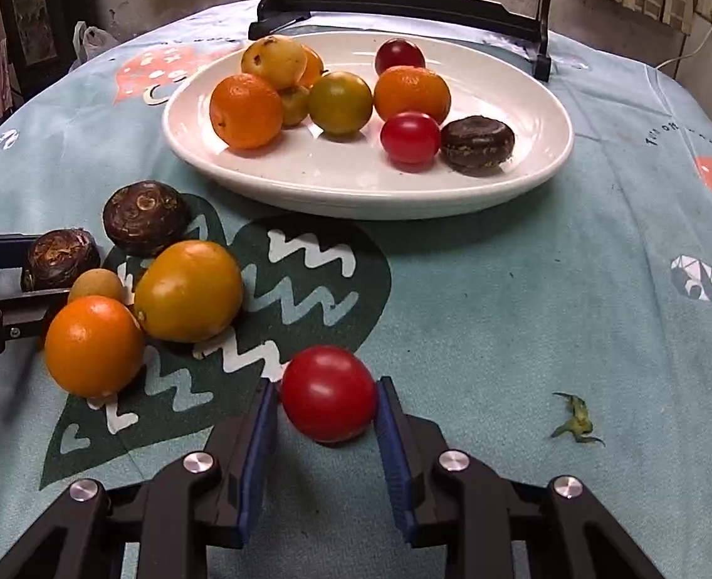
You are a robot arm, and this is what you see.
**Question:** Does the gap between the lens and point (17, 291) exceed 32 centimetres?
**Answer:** no

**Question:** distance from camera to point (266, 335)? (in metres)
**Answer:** approx. 0.143 metres

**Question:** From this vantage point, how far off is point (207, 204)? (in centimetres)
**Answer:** approx. 18.5 centimetres

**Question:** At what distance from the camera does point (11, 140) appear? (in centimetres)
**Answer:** approx. 26.2 centimetres

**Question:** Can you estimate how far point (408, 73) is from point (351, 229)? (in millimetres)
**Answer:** approx. 102 millimetres

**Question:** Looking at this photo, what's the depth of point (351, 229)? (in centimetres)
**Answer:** approx. 17.7 centimetres

